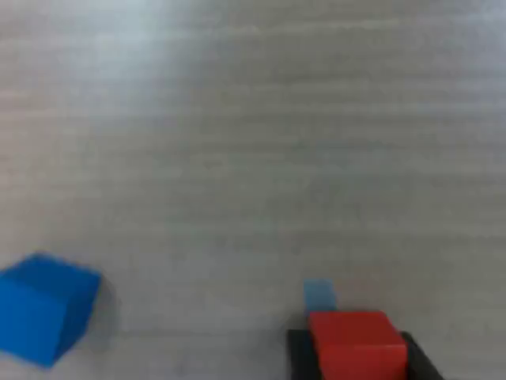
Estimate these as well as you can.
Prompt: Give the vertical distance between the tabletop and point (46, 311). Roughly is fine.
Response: Its height is 1 inch.

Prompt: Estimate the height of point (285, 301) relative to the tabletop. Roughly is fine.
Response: Its height is 0 inches.

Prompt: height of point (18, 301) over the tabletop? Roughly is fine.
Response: It's 1 inch up.

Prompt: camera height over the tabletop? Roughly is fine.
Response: It's 6 inches up.

